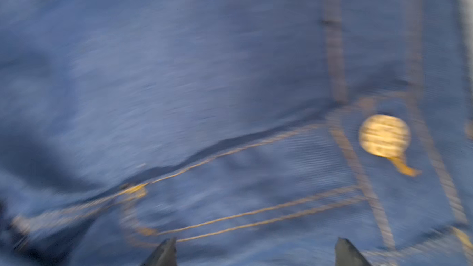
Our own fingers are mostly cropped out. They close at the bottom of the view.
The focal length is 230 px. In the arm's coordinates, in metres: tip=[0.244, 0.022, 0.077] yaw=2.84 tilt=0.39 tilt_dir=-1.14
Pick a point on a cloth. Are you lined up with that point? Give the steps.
Cloth: at (160, 70)
Where the gripper would land: (270, 197)
Gap right in the picture ≈ -0.074 m
Gap up in the picture ≈ 0.069 m
Picture right, in the arm's axes = (cos(yaw), sin(yaw)) = (cos(2.84), sin(2.84)) = (-0.955, 0.297)
Picture up, in the arm's axes = (-sin(yaw), cos(yaw)) = (-0.297, -0.955)
Move = gap right * picture right + gap up * picture up = -0.074 * (-0.955, 0.297) + 0.069 * (-0.297, -0.955) = (0.050, -0.088) m
New position = tip + move = (0.244, 0.022) + (0.050, -0.088) = (0.294, -0.066) m
Distance to move = sqrt(0.050^2 + (-0.088)^2) = 0.101 m
Lined up (within 0.02 m)? 0.101 >= 0.02, so no
